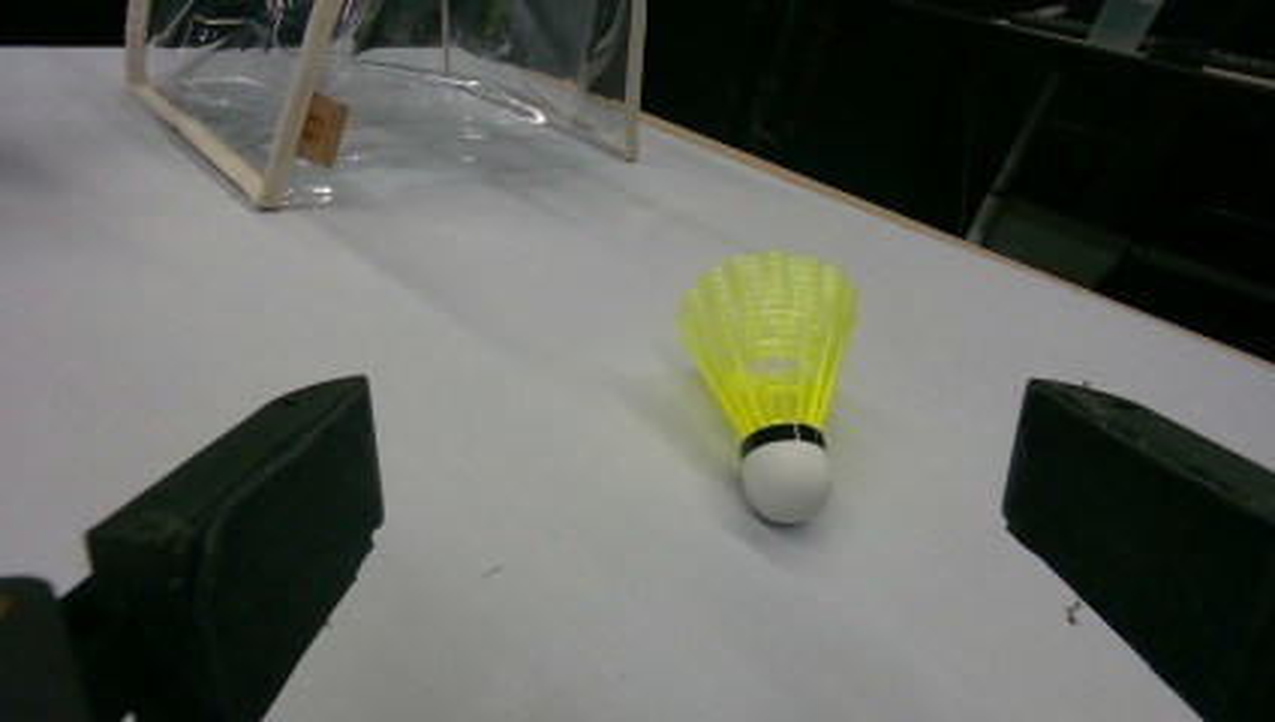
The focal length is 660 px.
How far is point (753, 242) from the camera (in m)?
0.379
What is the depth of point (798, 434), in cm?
19.2
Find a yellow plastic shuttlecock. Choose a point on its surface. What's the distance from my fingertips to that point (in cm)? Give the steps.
Where the fingertips would meet: at (688, 398), depth ≈ 11.2 cm
Yellow plastic shuttlecock: at (768, 305), depth ≈ 21.5 cm
Ahead = object depth − fingertip depth = 21.5 − 11.2 = 10.3 cm
Right of the fingertips ≈ 3.5 cm
Down from the fingertips ≈ -2.5 cm
Straight-line distance = √(ahead² + right² + down²) = √(10.3² + 3.5² + (-2.5)²) = 11.2 cm
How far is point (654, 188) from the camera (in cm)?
42.8
